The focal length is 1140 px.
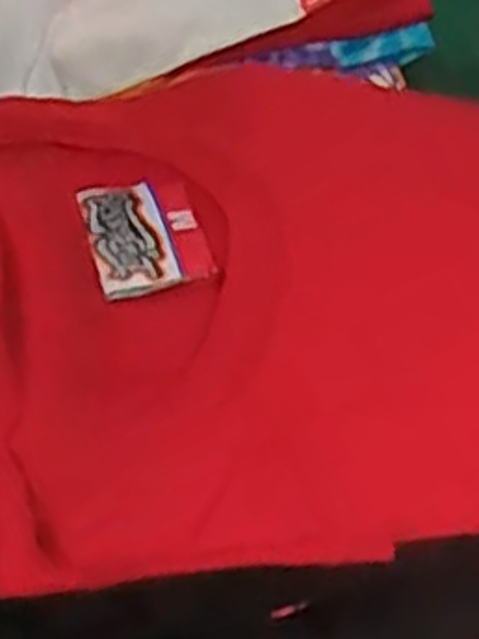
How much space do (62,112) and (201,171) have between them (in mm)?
73

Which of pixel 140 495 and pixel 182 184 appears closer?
pixel 140 495

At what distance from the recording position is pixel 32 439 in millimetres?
368

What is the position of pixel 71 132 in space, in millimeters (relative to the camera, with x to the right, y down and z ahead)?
(-65, -72, 448)

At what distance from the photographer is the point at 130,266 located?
0.385m

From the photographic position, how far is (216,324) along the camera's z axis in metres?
0.385

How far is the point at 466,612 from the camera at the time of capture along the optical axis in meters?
0.426

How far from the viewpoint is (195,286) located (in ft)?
1.271

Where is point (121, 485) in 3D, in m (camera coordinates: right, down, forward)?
(-0.037, 0.053, 0.365)

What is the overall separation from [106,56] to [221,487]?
0.302m

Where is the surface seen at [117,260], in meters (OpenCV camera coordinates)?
(-0.041, -0.020, 0.387)

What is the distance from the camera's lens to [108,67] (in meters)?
0.594

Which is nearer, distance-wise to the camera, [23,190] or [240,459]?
[240,459]

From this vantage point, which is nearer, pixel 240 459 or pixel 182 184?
pixel 240 459

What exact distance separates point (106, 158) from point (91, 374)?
0.316 ft

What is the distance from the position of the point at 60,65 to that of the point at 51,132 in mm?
160

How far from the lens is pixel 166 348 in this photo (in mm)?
380

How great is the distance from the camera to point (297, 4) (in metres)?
0.606

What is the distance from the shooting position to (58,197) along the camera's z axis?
40.6 centimetres

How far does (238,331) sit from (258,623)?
111 mm

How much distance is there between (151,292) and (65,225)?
39 millimetres
